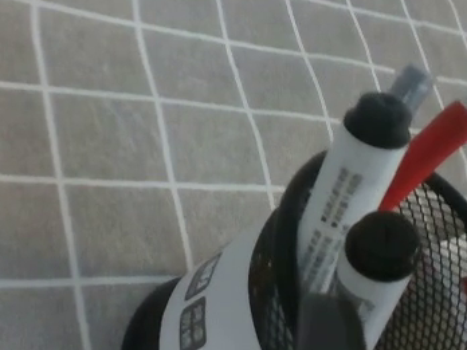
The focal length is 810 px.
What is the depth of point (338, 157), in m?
0.187
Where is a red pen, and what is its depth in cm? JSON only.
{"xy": [432, 148], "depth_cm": 23.4}
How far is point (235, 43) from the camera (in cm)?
38.5
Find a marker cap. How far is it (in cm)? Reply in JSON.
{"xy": [381, 243], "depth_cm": 16.1}
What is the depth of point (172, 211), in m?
0.320
